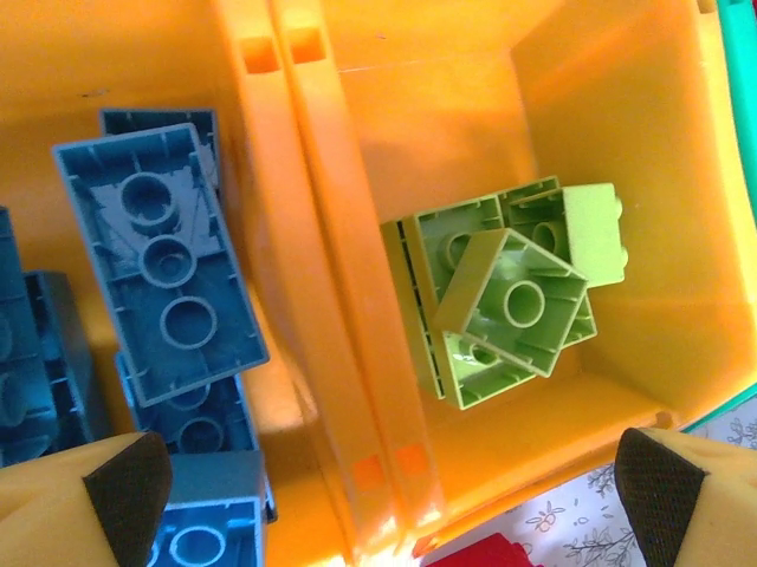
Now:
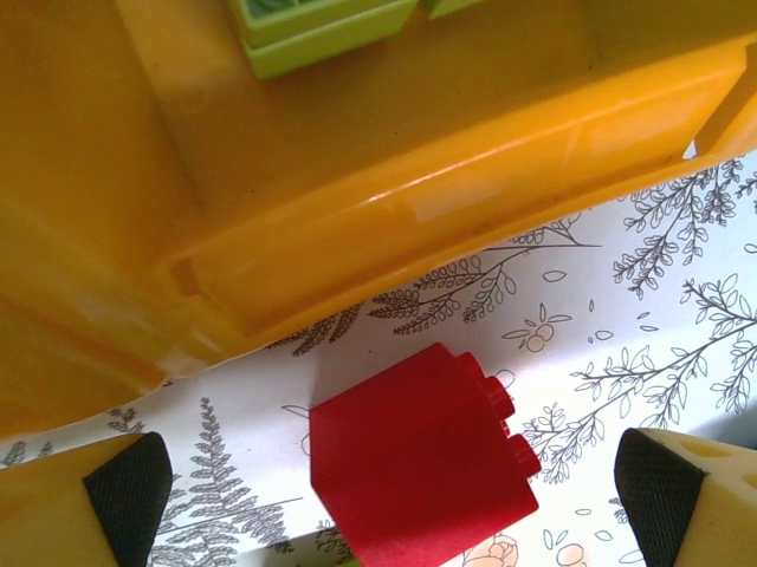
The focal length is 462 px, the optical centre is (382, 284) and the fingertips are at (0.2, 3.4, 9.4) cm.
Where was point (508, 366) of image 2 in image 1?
[528, 541]
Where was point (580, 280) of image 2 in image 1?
[570, 486]
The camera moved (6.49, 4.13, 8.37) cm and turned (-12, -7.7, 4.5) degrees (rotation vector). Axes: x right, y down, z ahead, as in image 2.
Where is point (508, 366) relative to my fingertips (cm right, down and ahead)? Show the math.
In image 1: (528, 541)
Lens distortion: small
Corrected for the turn = (528, 541) rotated by (12, 7.7, -4.5) degrees = (599, 422)
Parallax in x = 599 - 508 = 91 px
Pixels from centre = 599 - 382 = 217 px
Depth = (focal length * move right - pixels from centre * move ahead) / parallax = (462 * 6.49 - 217 * 8.37) / 91 = (2998.38 - 1816.29) / 91 = 1182.09 / 91 = 13.0 cm
Right of the camera = (x - centre x) * depth / focal length = (508 - 382) * 13.0 / 462 = 3.5 cm
Down from the camera = (y - centre y) * depth / focal length = (366 - 284) * 13.0 / 462 = 2.3 cm
Offset = (right, down, depth) - fingertips = (3.5, 2.3, 13.0) - (0.2, 3.4, 9.4) = (3.3, -1.1, 3.6) cm
Between the fingers? no
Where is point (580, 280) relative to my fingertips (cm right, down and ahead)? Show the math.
In image 1: (570, 486)
Lens distortion: small
Corrected for the turn = (570, 486) rotated by (12, 7.7, -4.5) degrees = (644, 371)
Parallax in y = 371 - 280 = 91 px
Pixels from centre = 371 - 284 = 87 px
Depth = (focal length * move down - pixels from centre * move ahead) / parallax = (462 * 4.13 - 87 * 8.37) / 91 = (1908.06 - 728.19) / 91 = 1179.87 / 91 = 13.0 cm
Right of the camera = (x - centre x) * depth / focal length = (580 - 382) * 13.0 / 462 = 5.6 cm
Down from the camera = (y - centre y) * depth / focal length = (280 - 284) * 13.0 / 462 = -0.1 cm
Offset = (right, down, depth) - fingertips = (5.6, -0.1, 13.0) - (0.2, 3.4, 9.4) = (5.4, -3.5, 3.6) cm
Between the fingers? no
